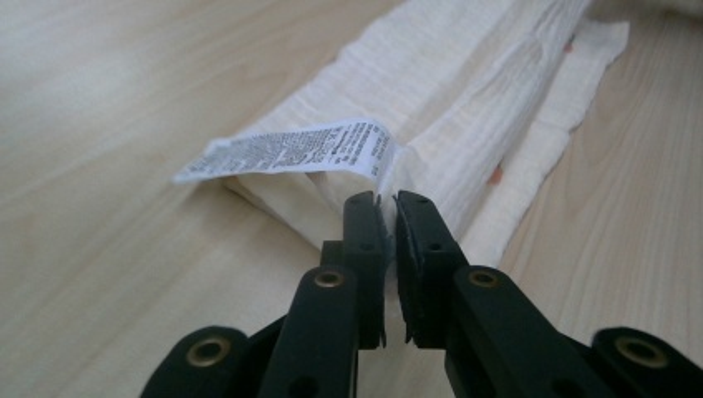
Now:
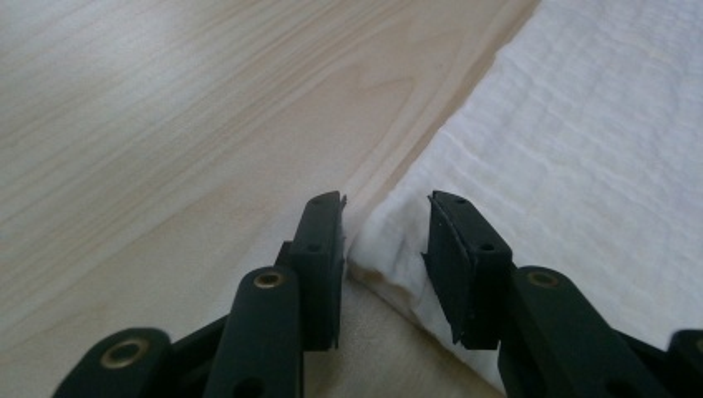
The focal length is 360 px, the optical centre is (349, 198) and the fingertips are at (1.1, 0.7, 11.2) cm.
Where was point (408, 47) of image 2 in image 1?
[286, 52]
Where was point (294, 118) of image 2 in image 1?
[191, 99]
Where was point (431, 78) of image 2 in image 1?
[299, 73]
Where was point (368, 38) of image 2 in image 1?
[256, 47]
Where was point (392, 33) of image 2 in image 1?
[275, 44]
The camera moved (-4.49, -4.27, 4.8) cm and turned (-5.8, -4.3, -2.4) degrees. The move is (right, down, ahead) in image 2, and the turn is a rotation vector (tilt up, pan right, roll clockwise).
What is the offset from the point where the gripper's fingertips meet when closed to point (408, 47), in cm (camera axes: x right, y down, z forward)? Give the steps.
In image 1: (286, 52)
Lens distortion: small
With the camera's turn undone = (286, 52) rotated by (5.8, 4.3, 2.4) degrees = (318, 7)
Parallax in x = 318 - 408 = -90 px
Pixels from centre = 318 - 349 = -31 px
Depth = (focal length · move right - pixels from centre · move ahead) / parallax = (360 · (-4.49) - (-31) · 4.8) / (-90) = (-1616.4 - (-148.8)) / (-90) = -1467.6 / (-90) = 16.3 cm
Right of the camera = (x - centre x) · depth / focal length = (408 - 349) · 16.3 / 360 = 2.7 cm
Down from the camera = (y - centre y) · depth / focal length = (47 - 198) · 16.3 / 360 = -6.8 cm
From the fingertips = (right, down, depth) - fingertips = (2.7, -6.8, 16.3) - (1.1, 0.7, 11.2) = (1.6, -7.5, 5.1) cm
Between the fingers? no
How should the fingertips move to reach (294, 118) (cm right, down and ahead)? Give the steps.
In image 1: (191, 99)
Lens distortion: small
With the camera's turn undone = (191, 99) rotated by (5.8, 4.3, 2.4) degrees = (223, 56)
Parallax in x = 223 - 294 = -71 px
Pixels from centre = 223 - 349 = -126 px
Depth = (focal length · move right - pixels from centre · move ahead) / parallax = (360 · (-4.49) - (-126) · 4.8) / (-71) = (-1616.4 - (-604.8)) / (-71) = -1011.6 / (-71) = 14.2 cm
Right of the camera = (x - centre x) · depth / focal length = (294 - 349) · 14.2 / 360 = -2.2 cm
Down from the camera = (y - centre y) · depth / focal length = (118 - 198) · 14.2 / 360 = -3.2 cm
From the fingertips = (right, down, depth) - fingertips = (-2.2, -3.2, 14.2) - (1.1, 0.7, 11.2) = (-3.3, -3.9, 3.0) cm
Between the fingers? no
